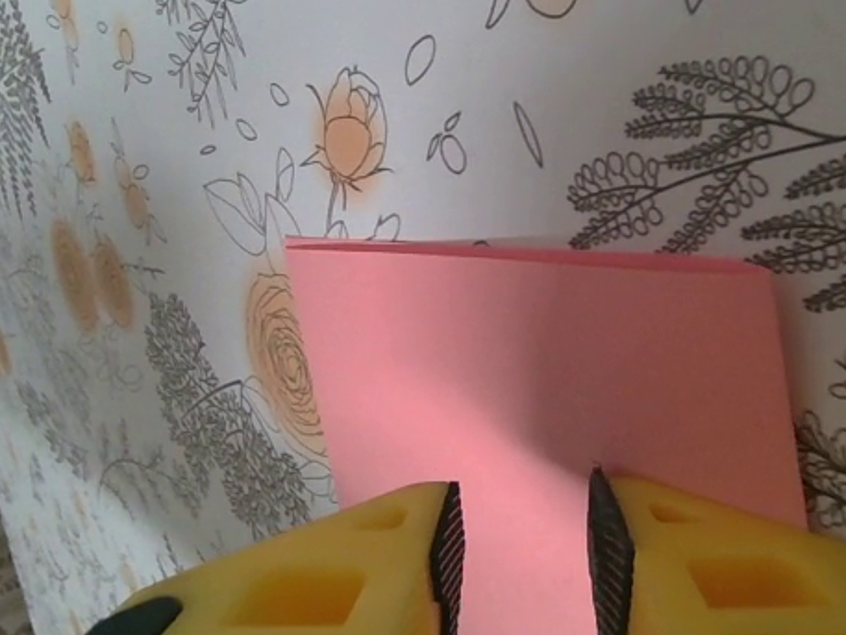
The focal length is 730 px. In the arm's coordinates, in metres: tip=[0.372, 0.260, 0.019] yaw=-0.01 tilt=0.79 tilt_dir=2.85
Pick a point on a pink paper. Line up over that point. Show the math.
Pink paper: pixel (498, 371)
Going straight down, the gripper lands at: (563, 490)
Gap right in the image ≈ -0.011 m
Gap up in the image ≈ 0.015 m
Image right, in the arm's axes = (cos(yaw), sin(yaw)) = (cos(-0.01), sin(-0.01)) = (1.000, -0.010)
Image up, in the arm's axes = (-sin(yaw), cos(yaw)) = (0.010, 1.000)
Move = gap right × image right + gap up × image up = -0.011 × (1.000, -0.010) + 0.015 × (0.010, 1.000) = (-0.011, 0.015) m
Target = tip + move = (0.372, 0.260) + (-0.011, 0.015) = (0.361, 0.275) m
Distance to move = √((-0.011)² + 0.015²) = 0.019 m
Lined up already (within 0.02 m)? 0.019 < 0.02, so yes
